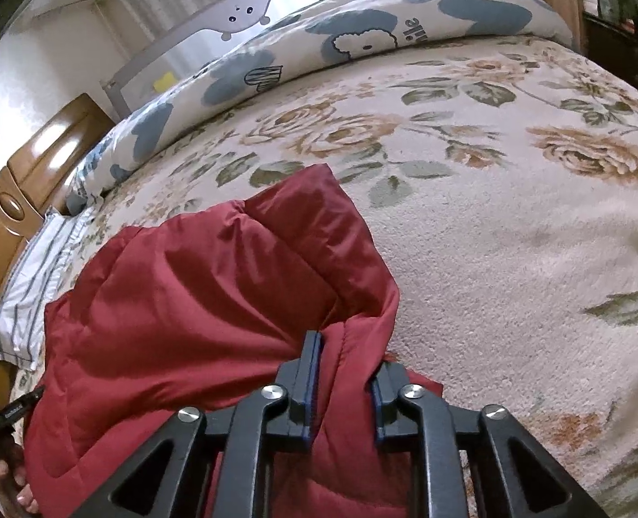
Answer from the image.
Prompt: Out of the floral bedspread at pixel (532, 239) and the spot at (479, 137), which is closer in?
Response: The floral bedspread at pixel (532, 239).

Prompt: Could you estimate how far the spot at (443, 159) is from the camera in cm? Roughly is fine.
Response: 23 centimeters.

Prompt: Depth of the spot at (252, 91) from the viewer in cm? Roughly is fine.
Response: 59 centimeters.

Prompt: How far is the spot at (531, 357) from me, looking through this camera in cm? Roughly is fine.
Response: 11 centimeters.

Prompt: Which is nearer to the camera, would you say: the spot at (101, 271) or the spot at (352, 125)?
Response: The spot at (101, 271).

